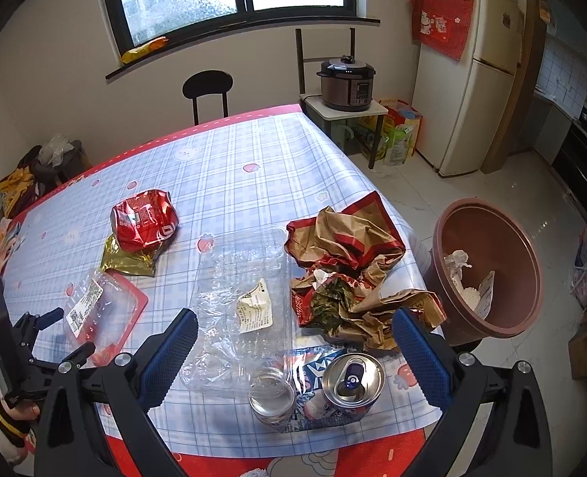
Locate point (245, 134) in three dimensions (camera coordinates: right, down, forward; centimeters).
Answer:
(-10.2, -21.9, 46.6)

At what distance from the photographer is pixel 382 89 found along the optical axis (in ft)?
4.486

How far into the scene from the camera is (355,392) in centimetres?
16.8

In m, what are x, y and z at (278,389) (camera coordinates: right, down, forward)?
(-0.013, 0.134, 0.182)

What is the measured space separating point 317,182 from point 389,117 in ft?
4.592

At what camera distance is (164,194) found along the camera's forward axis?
30.3 cm

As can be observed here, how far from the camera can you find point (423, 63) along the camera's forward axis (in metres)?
1.055

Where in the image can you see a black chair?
(208,89)

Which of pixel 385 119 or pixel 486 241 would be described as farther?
pixel 385 119

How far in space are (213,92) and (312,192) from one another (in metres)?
0.831

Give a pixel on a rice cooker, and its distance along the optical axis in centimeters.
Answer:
(346, 82), 93.6 centimeters

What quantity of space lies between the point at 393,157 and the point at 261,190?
1360 millimetres

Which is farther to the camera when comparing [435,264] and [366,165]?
[366,165]

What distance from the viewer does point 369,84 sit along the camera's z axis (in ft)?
3.130

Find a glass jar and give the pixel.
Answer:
[272,398]

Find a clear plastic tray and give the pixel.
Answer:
(243,297)

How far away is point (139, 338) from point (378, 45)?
176.1 centimetres

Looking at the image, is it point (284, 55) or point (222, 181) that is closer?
point (222, 181)

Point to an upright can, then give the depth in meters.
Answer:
(352, 382), 0.174 meters

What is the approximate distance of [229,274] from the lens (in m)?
0.282

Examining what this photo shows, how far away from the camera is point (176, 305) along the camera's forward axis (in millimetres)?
264

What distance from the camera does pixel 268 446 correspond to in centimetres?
16.8

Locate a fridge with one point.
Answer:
(470, 78)
